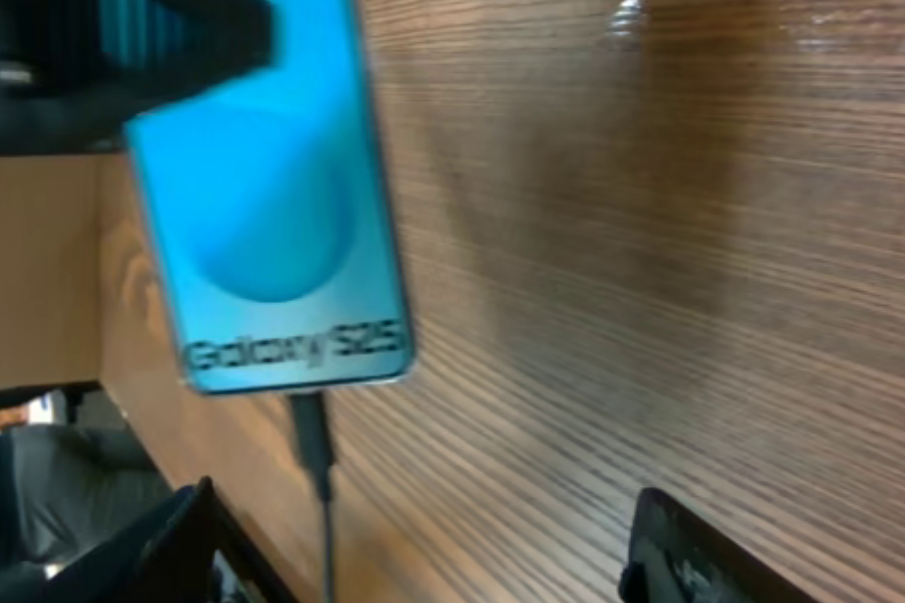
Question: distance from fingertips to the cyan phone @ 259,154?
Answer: ~108 millimeters

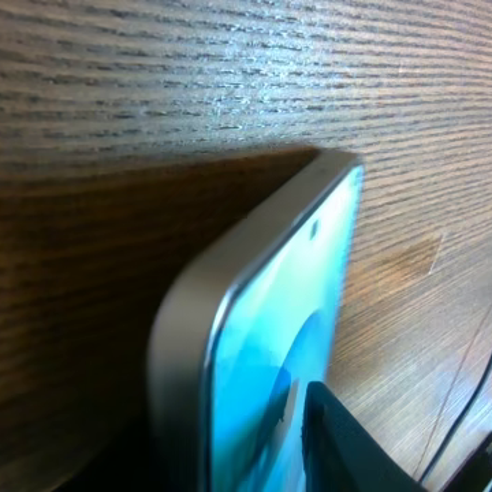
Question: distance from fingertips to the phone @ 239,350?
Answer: ~35 millimeters

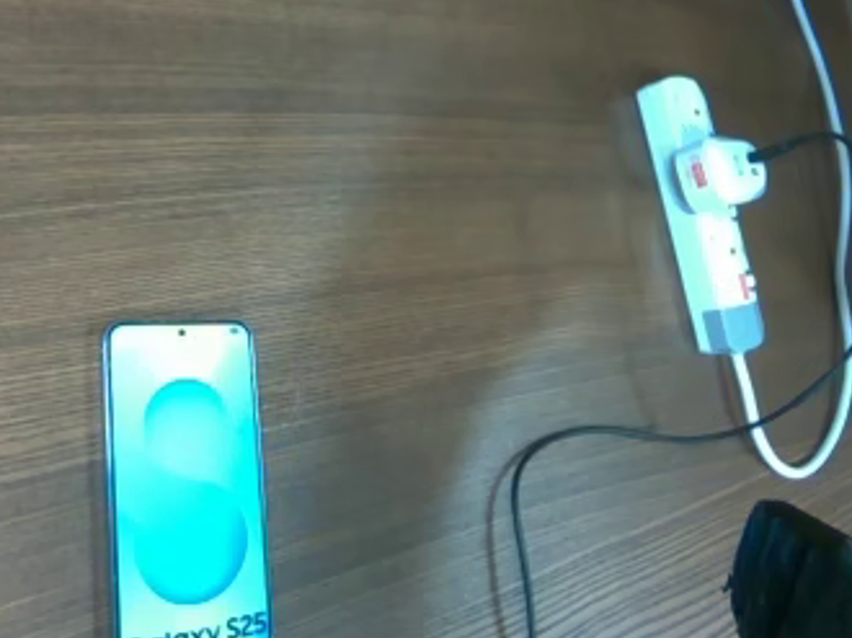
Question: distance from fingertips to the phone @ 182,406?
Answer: ~283 millimeters

